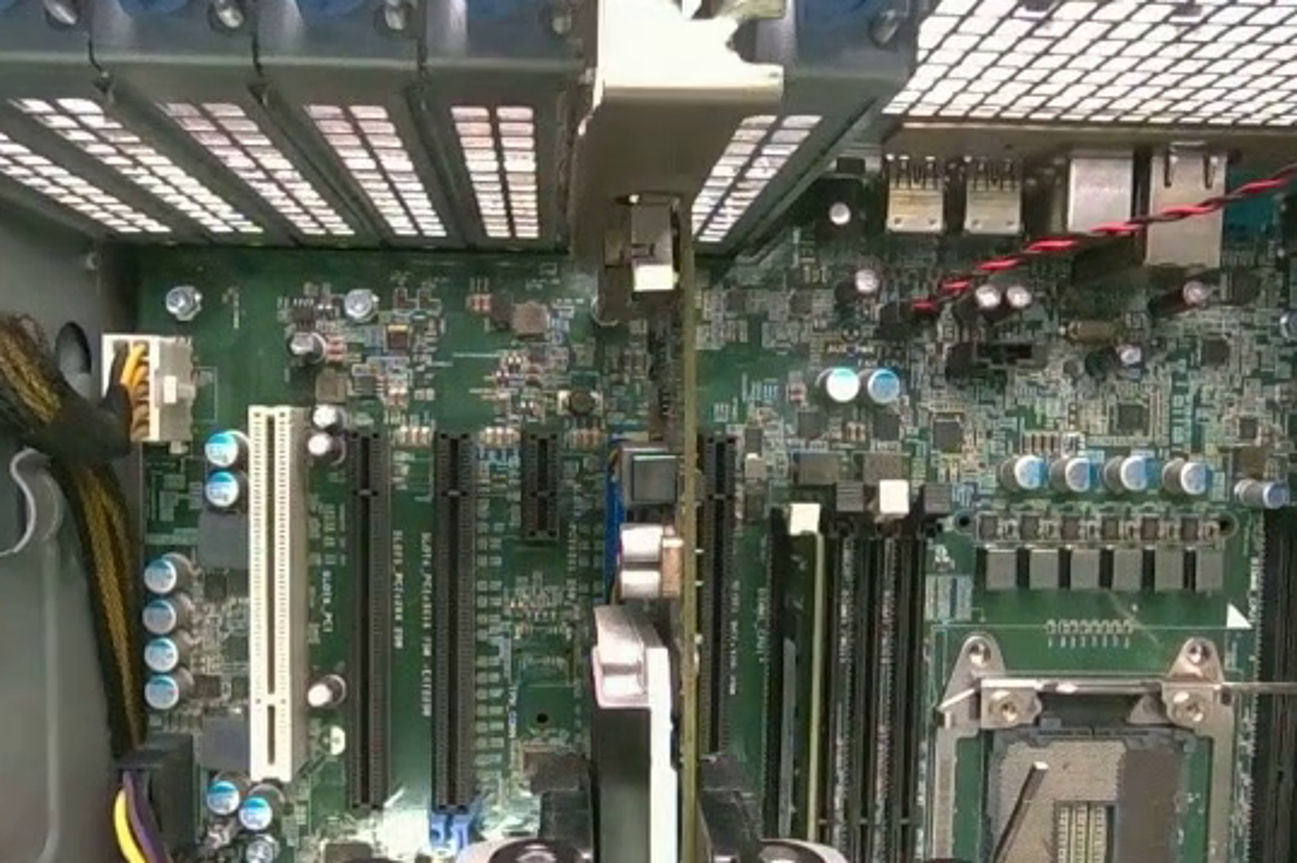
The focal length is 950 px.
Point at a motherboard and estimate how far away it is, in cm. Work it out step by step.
Pixel: (979, 553)
Edge pixels: (148, 572), (1264, 590)
Apparent span = √((1264 - 148)² + (590 - 572)²) = 1116 px
True span ≈ 27.2 cm
Distance = focal length × true span / apparent span = 950 × 27.2 / 1116 = 23.2 cm
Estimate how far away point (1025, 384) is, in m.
0.231
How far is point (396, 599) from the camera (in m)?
0.228
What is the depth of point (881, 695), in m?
0.231
